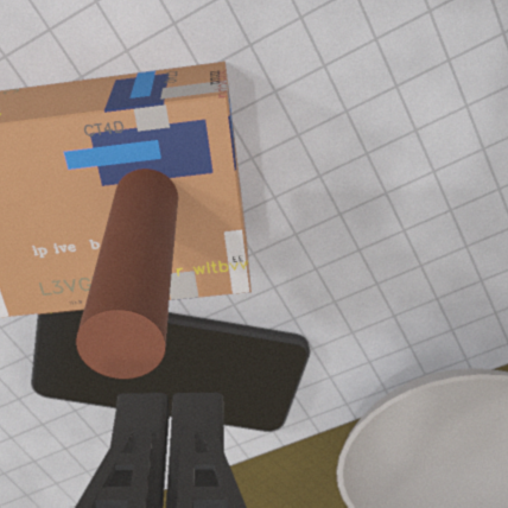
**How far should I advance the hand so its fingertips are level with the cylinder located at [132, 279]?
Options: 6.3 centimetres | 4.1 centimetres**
6.3 centimetres

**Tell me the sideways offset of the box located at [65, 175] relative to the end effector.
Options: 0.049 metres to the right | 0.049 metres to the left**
0.049 metres to the left

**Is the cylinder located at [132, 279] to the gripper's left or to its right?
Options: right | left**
left

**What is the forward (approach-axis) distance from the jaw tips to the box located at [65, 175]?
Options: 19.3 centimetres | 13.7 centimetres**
13.7 centimetres

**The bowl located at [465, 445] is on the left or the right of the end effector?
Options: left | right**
right

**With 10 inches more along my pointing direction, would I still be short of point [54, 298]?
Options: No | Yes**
No

